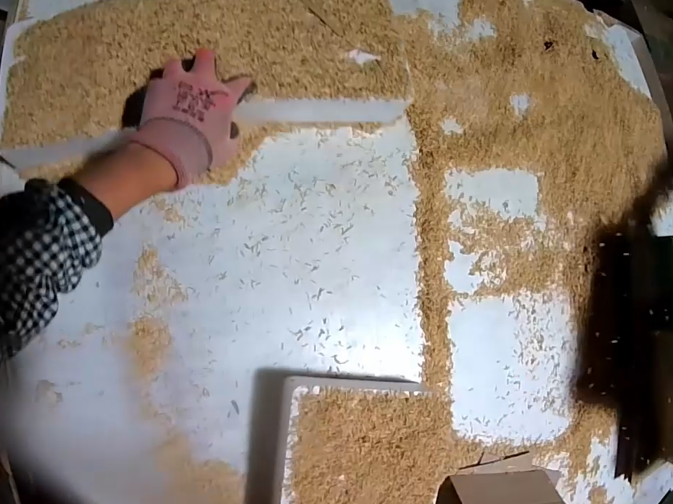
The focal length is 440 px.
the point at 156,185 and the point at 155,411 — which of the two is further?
the point at 155,411

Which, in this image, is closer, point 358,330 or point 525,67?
point 358,330

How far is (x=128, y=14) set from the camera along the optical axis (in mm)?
391

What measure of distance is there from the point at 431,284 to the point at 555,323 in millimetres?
228

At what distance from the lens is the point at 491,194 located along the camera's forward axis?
58.5 cm

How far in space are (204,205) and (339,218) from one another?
15.7 centimetres

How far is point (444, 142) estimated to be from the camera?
1.855 ft

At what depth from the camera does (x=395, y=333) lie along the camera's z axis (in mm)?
523

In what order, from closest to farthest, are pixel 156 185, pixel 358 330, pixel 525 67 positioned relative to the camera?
pixel 156 185 → pixel 358 330 → pixel 525 67

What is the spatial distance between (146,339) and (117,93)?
268mm

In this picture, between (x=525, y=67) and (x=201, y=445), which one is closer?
(x=201, y=445)

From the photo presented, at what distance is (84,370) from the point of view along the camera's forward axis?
0.42m

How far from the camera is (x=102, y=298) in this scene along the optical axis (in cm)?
43.6

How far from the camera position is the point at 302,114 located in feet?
1.68

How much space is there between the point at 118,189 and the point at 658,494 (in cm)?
107.5

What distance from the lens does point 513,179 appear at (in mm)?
602

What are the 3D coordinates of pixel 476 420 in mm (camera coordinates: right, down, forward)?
(192, 219, 540)

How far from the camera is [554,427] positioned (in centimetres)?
57.3

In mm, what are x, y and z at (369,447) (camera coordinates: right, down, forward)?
(37, 199, 422)

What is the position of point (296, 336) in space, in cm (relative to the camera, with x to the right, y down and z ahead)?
(-4.5, 9.5, 48.8)

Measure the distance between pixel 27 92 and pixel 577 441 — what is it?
2.891 ft

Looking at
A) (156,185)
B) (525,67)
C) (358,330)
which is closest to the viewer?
(156,185)

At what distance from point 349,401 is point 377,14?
455 mm
